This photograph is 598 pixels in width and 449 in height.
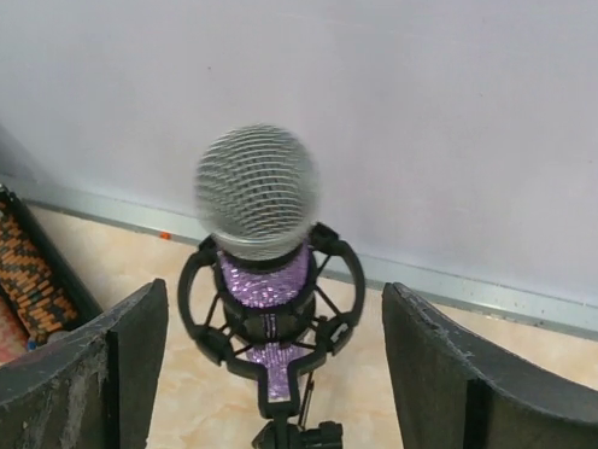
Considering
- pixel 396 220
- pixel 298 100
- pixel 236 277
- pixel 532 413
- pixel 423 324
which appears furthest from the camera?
pixel 396 220

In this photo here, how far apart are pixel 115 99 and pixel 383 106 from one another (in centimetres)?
19.6

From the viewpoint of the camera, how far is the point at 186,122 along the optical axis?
37.5 centimetres

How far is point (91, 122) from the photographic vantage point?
41.0 cm

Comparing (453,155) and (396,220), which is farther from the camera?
(396,220)

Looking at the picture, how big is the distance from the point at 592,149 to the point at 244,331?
0.714 feet

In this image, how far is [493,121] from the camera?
29.6cm

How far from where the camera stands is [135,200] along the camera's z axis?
50.1 centimetres

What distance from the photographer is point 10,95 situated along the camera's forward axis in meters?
0.406

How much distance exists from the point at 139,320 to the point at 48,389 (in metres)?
0.042

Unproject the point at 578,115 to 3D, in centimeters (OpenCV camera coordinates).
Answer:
(14.7, -5.8, 27.6)

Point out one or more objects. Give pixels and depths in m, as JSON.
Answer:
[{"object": "glittery purple microphone", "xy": [265, 278], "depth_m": 0.233}]

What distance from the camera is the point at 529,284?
0.446 m

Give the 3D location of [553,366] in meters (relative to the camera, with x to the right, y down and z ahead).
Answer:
(0.203, 0.113, 0.419)

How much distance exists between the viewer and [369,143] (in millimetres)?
343

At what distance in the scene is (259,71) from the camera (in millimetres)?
310

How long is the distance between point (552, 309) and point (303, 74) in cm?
30.1

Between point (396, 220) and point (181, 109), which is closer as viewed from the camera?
point (181, 109)
